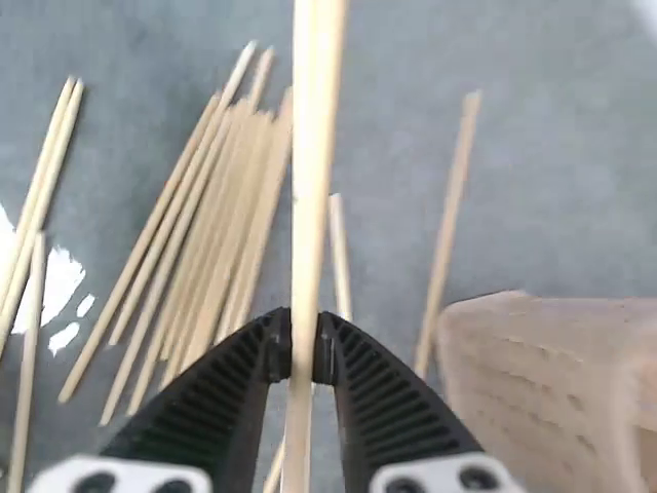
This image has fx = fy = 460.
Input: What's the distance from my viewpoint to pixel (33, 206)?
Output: 26.7 cm
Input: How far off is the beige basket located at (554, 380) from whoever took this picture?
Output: 17.8 cm
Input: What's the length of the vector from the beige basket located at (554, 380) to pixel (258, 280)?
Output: 17.6 cm
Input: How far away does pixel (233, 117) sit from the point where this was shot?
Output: 29.3 cm
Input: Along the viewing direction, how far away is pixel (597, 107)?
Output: 34.6 cm
